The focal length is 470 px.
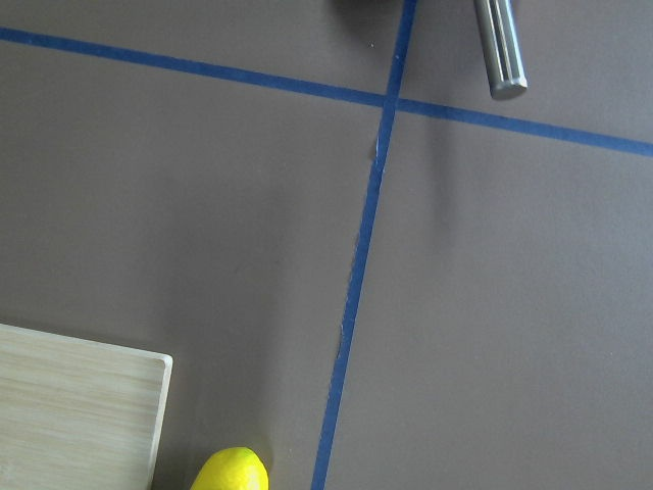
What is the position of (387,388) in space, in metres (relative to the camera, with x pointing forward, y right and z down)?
(0.369, 0.046, 0.113)

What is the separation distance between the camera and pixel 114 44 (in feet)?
1.23

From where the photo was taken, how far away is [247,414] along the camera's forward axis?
14.56 inches

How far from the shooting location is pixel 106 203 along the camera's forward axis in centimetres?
37.4

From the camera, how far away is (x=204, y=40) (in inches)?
14.75

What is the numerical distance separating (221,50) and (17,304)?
0.26 meters

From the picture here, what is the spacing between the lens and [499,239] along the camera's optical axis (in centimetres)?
37.0

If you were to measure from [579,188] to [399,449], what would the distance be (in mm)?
249

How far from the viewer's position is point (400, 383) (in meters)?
0.37

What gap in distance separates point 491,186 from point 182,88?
25.6 centimetres

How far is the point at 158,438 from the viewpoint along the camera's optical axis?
14.47 inches

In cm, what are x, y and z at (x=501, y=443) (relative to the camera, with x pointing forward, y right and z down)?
(36.8, 13.6, 15.6)

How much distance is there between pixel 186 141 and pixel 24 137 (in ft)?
0.42

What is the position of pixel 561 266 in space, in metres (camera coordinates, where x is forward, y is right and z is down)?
(0.370, 0.183, 0.018)

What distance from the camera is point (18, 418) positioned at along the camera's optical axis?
36.4 cm

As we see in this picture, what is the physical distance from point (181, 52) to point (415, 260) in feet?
0.82

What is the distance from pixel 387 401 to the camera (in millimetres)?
369

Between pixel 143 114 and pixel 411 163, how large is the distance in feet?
0.71
